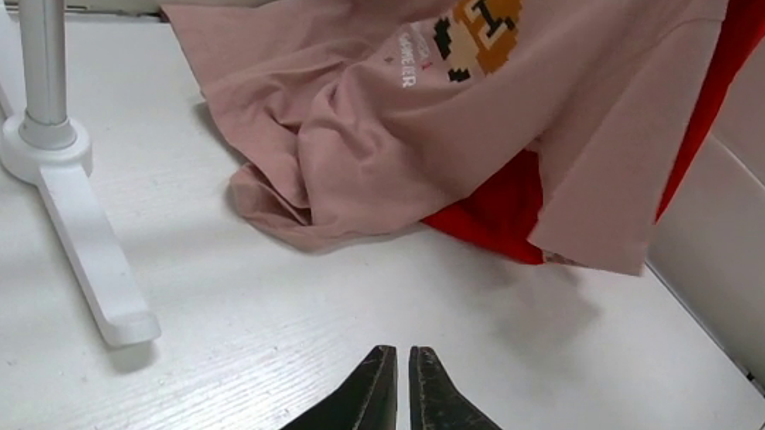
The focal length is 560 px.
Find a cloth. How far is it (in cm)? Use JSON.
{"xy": [372, 106], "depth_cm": 56.0}
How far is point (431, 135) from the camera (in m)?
0.543
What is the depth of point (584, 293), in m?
0.616
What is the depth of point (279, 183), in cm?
49.8
